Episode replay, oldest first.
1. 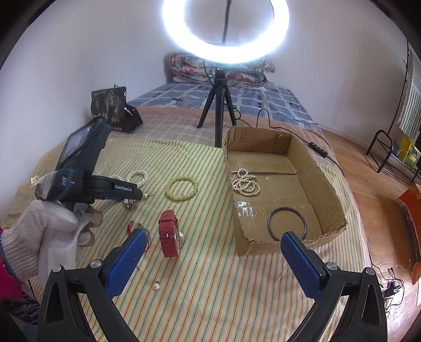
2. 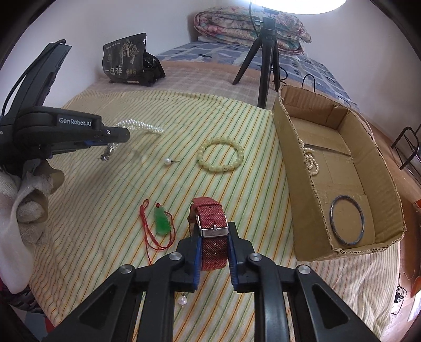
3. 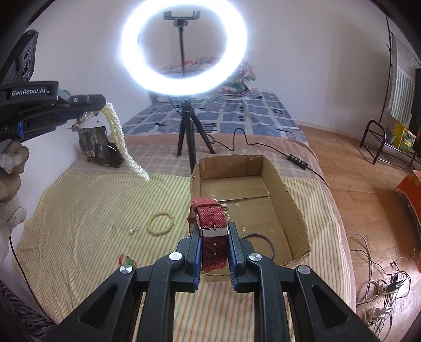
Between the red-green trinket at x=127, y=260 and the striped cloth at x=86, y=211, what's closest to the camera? It looks like the red-green trinket is nearer.
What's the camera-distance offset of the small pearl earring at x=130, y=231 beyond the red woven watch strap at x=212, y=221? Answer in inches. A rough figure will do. 8 inches farther.
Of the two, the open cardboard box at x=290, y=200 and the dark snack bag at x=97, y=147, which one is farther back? The dark snack bag is further.
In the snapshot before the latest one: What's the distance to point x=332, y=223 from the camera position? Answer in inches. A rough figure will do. Point x=332, y=223 sits about 6 inches away.
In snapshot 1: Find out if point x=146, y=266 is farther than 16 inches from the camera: nope
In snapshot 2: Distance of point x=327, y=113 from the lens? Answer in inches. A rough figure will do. Depth: 9 inches.
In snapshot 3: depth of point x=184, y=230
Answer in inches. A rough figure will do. The camera is 12 inches from point x=184, y=230.
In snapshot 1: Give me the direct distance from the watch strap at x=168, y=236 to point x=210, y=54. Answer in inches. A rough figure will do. Straight line: 14 inches.
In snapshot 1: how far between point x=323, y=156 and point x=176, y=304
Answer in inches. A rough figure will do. I'd say 20 inches.
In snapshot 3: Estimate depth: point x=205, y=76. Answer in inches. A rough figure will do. 11 inches or so.
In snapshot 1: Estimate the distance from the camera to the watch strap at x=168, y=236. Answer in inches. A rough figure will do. The watch strap at x=168, y=236 sits about 7 inches away.
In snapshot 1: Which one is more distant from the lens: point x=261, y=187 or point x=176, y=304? It's point x=261, y=187.
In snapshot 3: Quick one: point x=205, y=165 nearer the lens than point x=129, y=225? nope
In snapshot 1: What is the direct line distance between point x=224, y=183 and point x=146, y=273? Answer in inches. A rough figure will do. 8 inches or so.
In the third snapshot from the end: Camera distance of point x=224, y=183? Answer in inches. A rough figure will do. Roughly 12 inches from the viewpoint.
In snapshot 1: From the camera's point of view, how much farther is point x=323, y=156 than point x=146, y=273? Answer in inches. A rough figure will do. It's 9 inches deeper.
